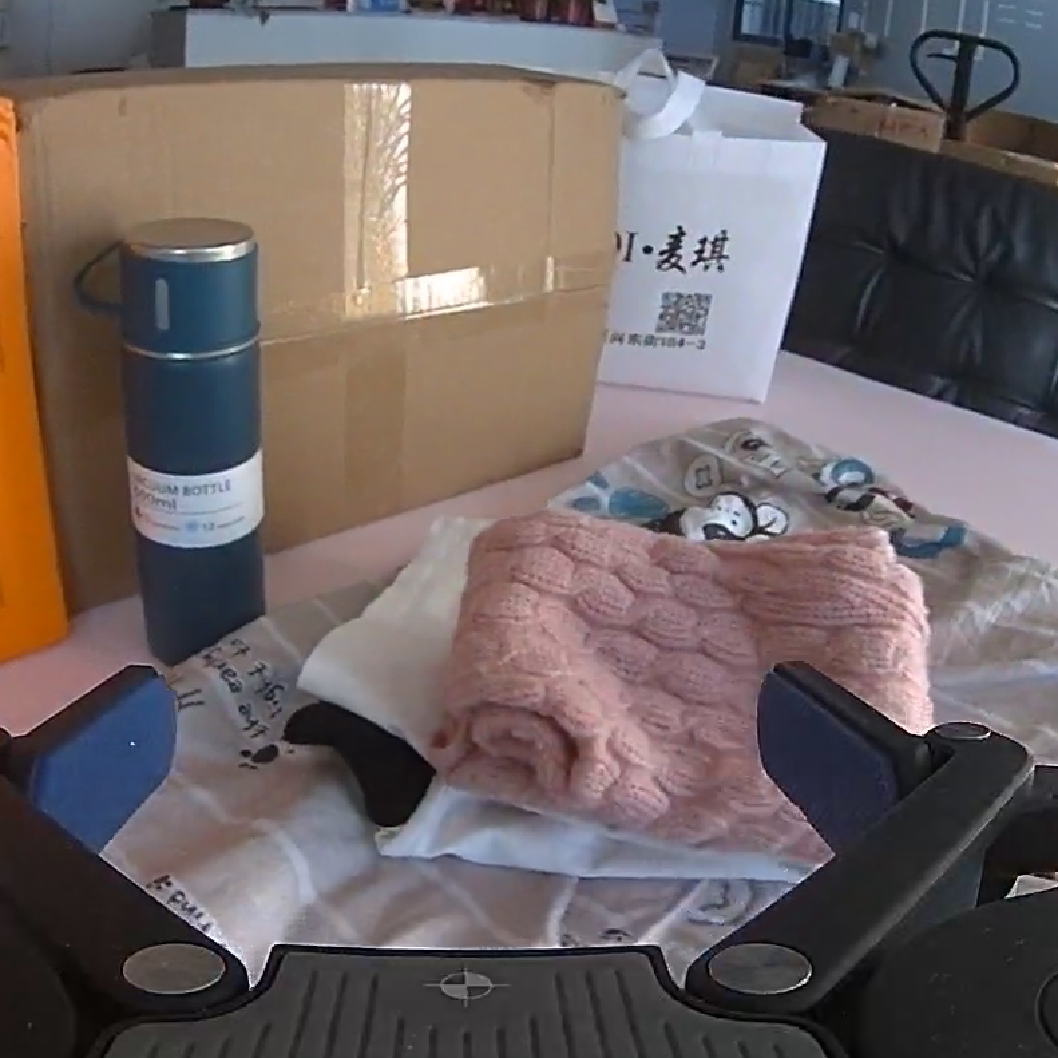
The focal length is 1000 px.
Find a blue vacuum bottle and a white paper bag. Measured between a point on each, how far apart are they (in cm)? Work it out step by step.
Blue vacuum bottle: pixel (187, 277), depth ≈ 40.5 cm
White paper bag: pixel (722, 167), depth ≈ 74.7 cm
Gap across the image ≈ 34.6 cm
Depth gap = 74.7 - 40.5 = 34.2 cm
Distance = √(gap across the image² + depth gap²) = √(34.6² + 34.2²) = 48.6 cm
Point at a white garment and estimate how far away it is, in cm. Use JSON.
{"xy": [381, 662], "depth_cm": 41.3}
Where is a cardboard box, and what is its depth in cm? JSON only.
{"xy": [434, 216], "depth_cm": 58.6}
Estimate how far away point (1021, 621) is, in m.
0.509
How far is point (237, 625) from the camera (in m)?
0.492
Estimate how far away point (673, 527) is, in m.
0.614
